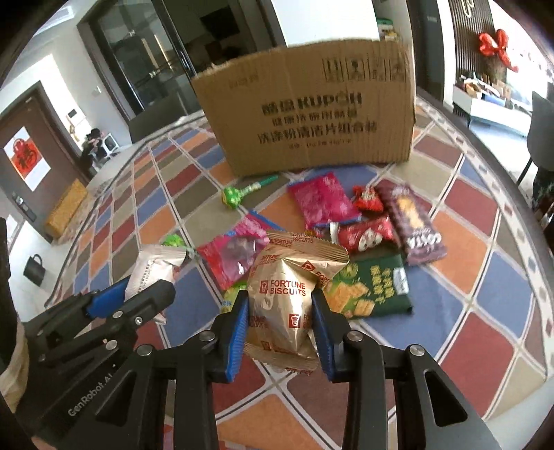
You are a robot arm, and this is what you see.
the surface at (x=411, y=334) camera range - 123 mm
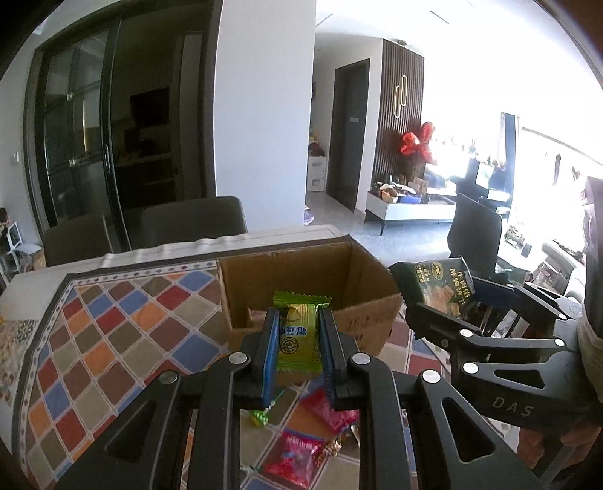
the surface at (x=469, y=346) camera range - 85 mm
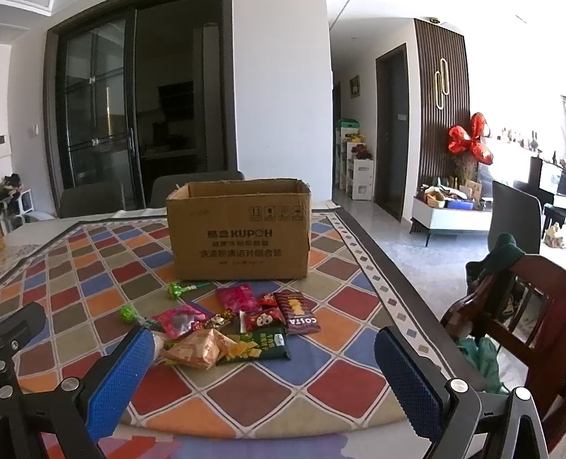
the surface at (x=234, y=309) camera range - 367 mm
